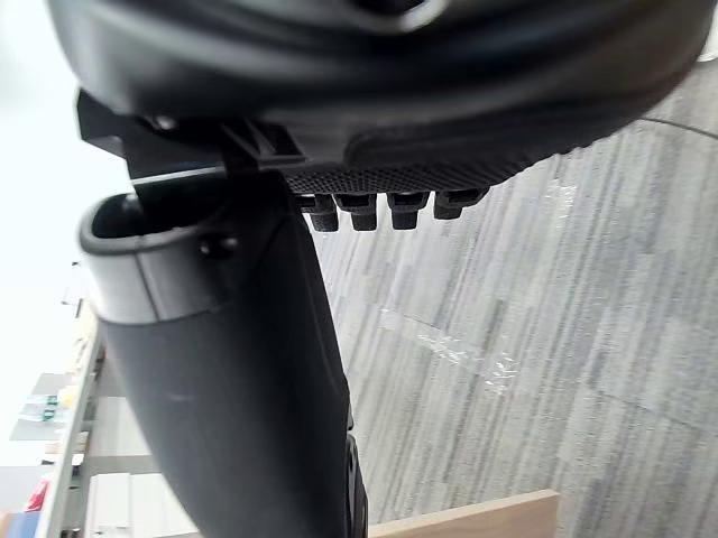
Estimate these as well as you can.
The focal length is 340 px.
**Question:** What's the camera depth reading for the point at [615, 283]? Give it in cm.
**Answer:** It's roughly 60.9cm from the lens.

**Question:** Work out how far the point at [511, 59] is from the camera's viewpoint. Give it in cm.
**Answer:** The depth is 4.7cm.

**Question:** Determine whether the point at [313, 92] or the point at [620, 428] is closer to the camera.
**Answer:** Pretty sure it's the point at [313, 92].

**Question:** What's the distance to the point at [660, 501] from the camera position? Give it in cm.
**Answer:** 48.7cm, roughly.

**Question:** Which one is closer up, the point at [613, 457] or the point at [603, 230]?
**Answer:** The point at [613, 457], it seems.

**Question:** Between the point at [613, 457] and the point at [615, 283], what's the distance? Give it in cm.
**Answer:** 29.3cm or so.

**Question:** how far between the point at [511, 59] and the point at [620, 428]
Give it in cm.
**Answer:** roughly 69.8cm

